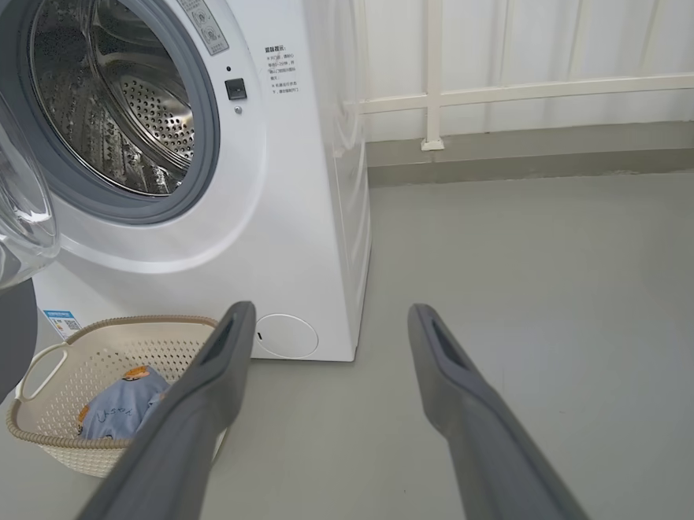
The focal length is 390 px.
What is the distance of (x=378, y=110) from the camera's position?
1202 millimetres

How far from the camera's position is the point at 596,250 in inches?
33.97

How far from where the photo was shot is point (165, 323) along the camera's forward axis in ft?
2.060

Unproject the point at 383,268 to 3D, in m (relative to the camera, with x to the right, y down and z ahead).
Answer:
(0.079, 0.019, 0.888)

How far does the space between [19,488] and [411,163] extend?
113.6cm

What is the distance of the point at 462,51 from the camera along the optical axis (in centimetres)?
113.2

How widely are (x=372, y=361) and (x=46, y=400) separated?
504 mm

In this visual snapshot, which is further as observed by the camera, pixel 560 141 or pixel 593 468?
pixel 560 141

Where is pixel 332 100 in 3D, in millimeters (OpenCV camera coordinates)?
(-19, -198, 478)

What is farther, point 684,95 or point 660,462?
point 684,95

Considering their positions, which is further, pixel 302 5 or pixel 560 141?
pixel 560 141

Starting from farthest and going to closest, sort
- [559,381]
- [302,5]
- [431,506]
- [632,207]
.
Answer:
1. [632,207]
2. [559,381]
3. [431,506]
4. [302,5]

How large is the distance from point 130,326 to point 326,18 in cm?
55.4

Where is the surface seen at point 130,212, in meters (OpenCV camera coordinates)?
(-0.317, -0.070, 0.546)

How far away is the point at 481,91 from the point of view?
3.817 feet

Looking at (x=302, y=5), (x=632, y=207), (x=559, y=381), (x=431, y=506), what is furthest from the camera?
(x=632, y=207)

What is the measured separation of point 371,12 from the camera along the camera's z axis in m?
1.087

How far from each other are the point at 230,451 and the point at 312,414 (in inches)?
5.09

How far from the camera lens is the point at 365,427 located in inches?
22.73

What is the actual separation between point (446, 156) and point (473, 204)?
19.6 centimetres

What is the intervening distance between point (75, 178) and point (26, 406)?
331 mm

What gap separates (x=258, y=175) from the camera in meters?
0.481

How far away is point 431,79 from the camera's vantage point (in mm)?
1137
